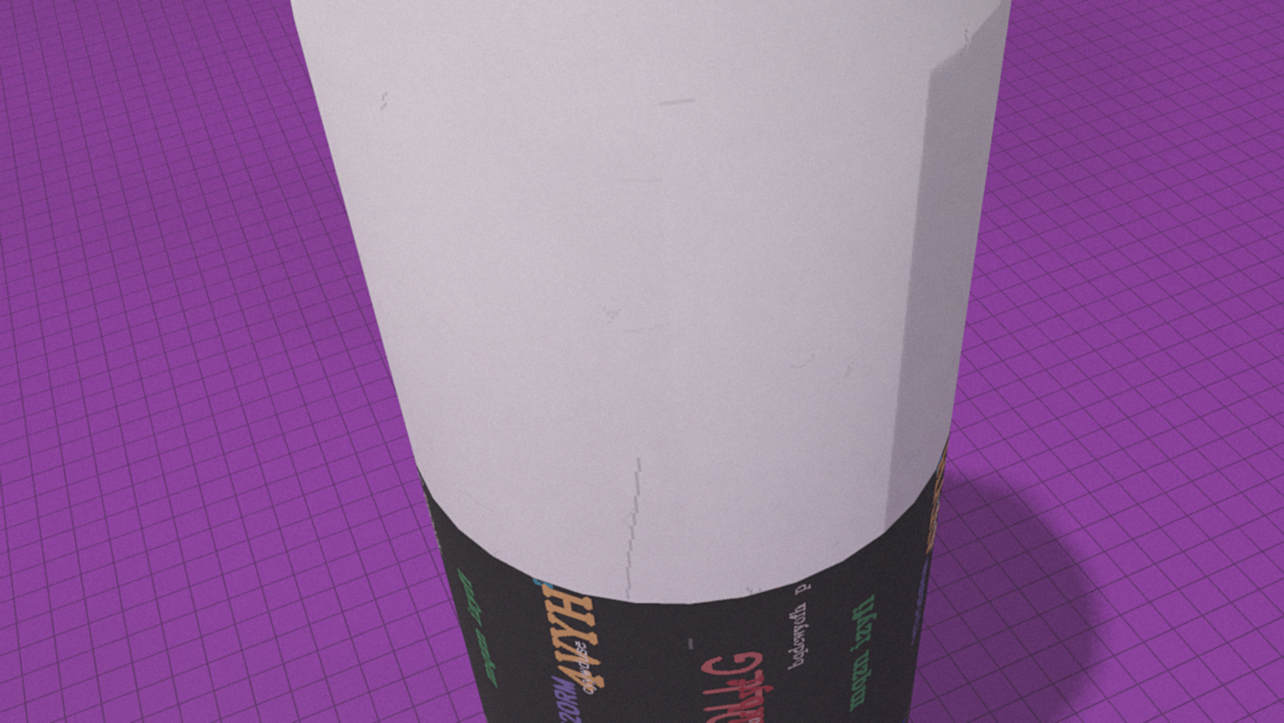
Prompt: So how far is the surface at x=913, y=611 from the surface at x=1056, y=262 (centimeters)?
Response: 27 cm

Prompt: So how far is the surface at x=904, y=219 from the surface at x=789, y=199 (centimeters)?
Response: 2 cm

Prompt: So how far is the surface at x=293, y=185 from the surface at x=960, y=397 (centimeters)?
Response: 28 cm

Prompt: hey which is further back, the surface at x=913, y=611 or the surface at x=1056, y=262
Response: the surface at x=1056, y=262

Prompt: Could you estimate how far the surface at x=325, y=304 is from the camera (centimeters)?
Response: 47 cm

Prompt: Which of the two, the surface at x=904, y=219 or the surface at x=293, y=185, is further from the camera?
Response: the surface at x=293, y=185

